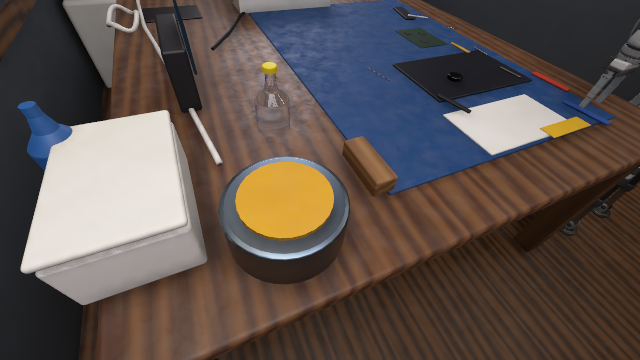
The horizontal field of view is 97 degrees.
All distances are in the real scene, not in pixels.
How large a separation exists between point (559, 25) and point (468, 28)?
4.420ft

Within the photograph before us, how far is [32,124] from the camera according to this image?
1.584ft

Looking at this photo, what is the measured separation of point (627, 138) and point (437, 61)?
2.135 ft

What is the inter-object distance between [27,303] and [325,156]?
3.355 ft

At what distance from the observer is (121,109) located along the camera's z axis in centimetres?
82.2

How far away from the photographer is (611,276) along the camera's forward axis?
4.510ft

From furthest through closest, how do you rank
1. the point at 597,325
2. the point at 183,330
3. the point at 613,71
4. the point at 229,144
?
the point at 597,325 > the point at 613,71 > the point at 229,144 > the point at 183,330

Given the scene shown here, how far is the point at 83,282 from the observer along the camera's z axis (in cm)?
41.8

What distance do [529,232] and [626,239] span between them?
25.64 inches

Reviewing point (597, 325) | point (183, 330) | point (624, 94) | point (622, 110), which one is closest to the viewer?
point (183, 330)

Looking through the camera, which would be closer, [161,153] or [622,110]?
[161,153]

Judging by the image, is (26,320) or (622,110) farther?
(622,110)

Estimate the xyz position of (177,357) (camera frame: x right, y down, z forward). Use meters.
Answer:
(-0.213, 0.265, 0.421)

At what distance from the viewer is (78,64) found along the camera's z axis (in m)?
1.839

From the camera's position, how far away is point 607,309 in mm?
1263

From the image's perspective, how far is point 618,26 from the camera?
74.35 inches

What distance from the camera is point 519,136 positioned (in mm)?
829

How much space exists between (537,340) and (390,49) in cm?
135.7

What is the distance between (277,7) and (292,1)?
85mm

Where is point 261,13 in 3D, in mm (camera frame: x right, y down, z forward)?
(-293, -834, 1410)

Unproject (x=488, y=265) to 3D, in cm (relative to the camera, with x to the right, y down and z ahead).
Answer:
(82.2, 41.7, 137.4)

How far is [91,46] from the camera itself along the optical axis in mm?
1960
